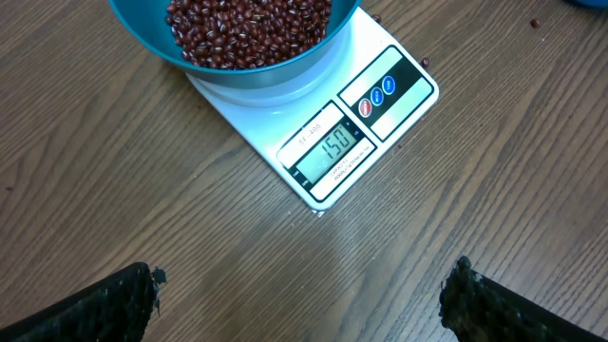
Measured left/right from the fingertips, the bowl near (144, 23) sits 0.11 metres to the left.
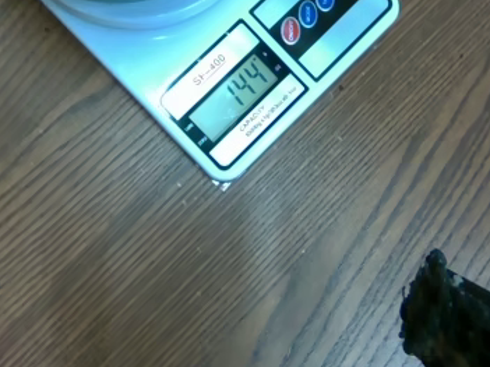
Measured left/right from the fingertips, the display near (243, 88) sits 0.02 metres to the right.
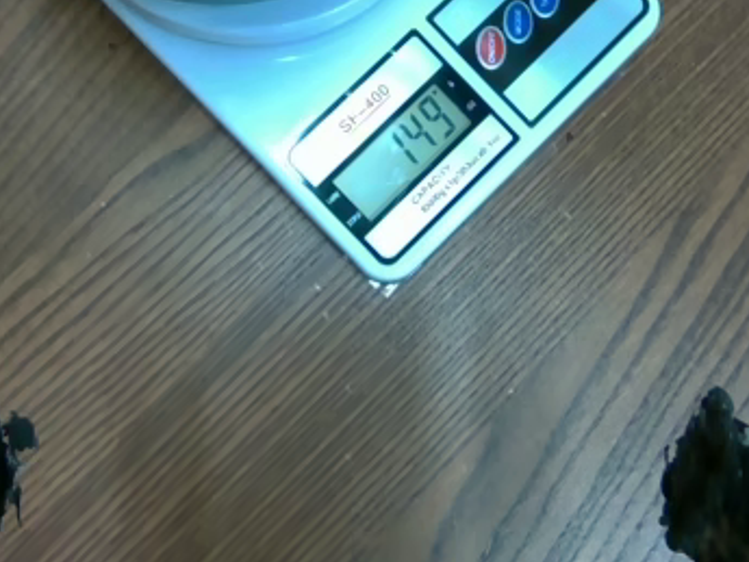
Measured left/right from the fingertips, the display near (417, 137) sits 0.02 metres to the right.
